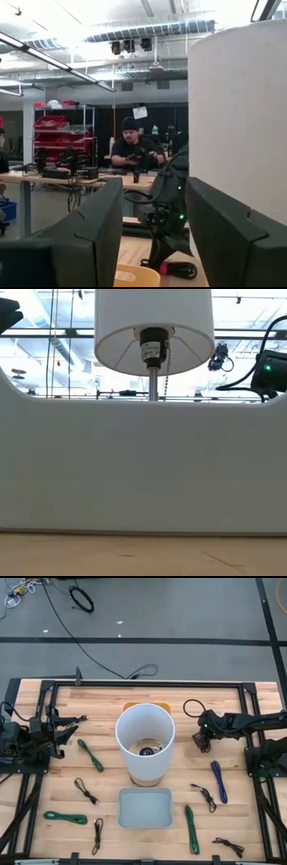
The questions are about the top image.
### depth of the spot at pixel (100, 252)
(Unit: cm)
It's roughly 6.3cm from the lens.

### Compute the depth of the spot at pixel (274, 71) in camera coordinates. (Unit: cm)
Its depth is about 23.8cm.

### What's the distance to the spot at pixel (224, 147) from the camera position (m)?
0.271m, roughly.

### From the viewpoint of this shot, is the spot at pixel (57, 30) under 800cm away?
yes

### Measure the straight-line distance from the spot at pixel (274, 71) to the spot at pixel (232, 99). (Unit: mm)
Looks like 43mm.

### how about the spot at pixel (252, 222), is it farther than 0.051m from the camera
yes

